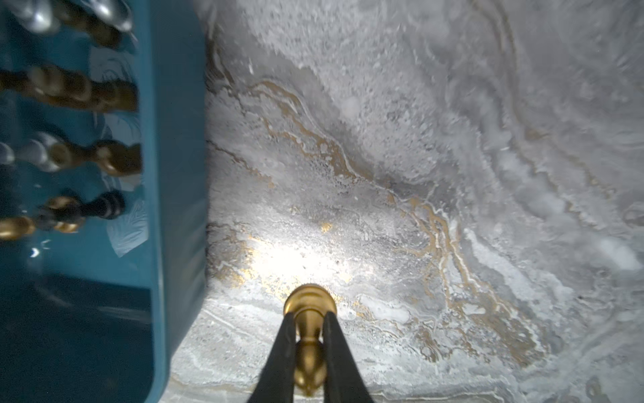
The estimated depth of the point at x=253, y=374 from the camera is 19 centimetres.
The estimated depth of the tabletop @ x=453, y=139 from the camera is 14 centimetres.
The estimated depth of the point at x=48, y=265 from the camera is 17 centimetres.
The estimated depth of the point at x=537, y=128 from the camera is 14 centimetres.
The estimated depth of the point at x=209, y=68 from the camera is 14 centimetres.
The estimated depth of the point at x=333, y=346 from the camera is 7 centimetres.
